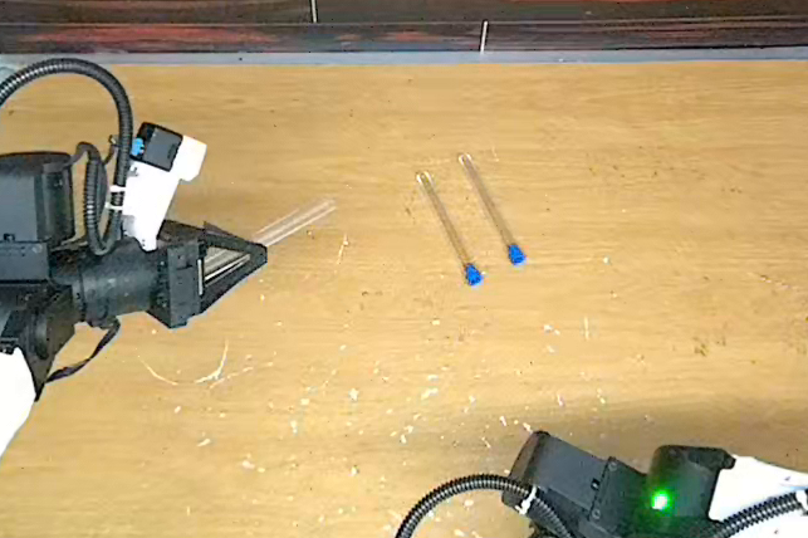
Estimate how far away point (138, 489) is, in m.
0.872
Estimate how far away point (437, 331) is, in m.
0.968
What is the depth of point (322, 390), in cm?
93.0
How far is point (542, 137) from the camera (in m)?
1.144
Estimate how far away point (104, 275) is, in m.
0.662
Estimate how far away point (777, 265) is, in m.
1.023
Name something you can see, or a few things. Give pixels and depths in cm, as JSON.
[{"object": "clear glass test tube", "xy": [465, 162], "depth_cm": 110.1}, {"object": "clear test tube", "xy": [424, 180], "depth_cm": 108.2}]
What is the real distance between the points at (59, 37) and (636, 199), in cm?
76.1
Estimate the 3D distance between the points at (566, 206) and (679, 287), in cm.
15.7
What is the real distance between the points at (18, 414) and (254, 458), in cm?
37.8
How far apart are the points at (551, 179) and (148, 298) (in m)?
0.570
